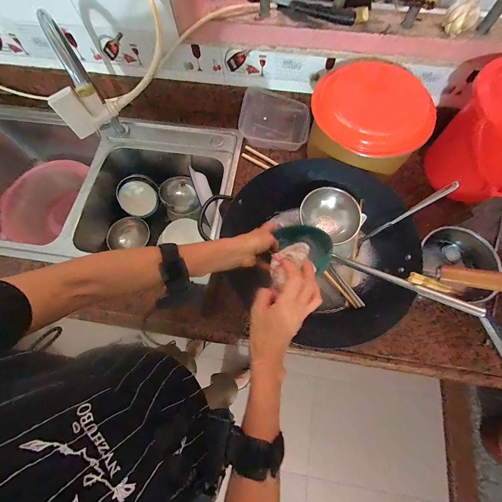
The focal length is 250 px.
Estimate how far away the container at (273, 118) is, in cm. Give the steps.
Edge pixels: (238, 119), (310, 119)
True size ≈ 17.8 cm
Apparent size = 310 − 238 = 72 px
Depth = focal length × true size ÷ apparent size = 250 × 17.8 ÷ 72 = 61.8 cm
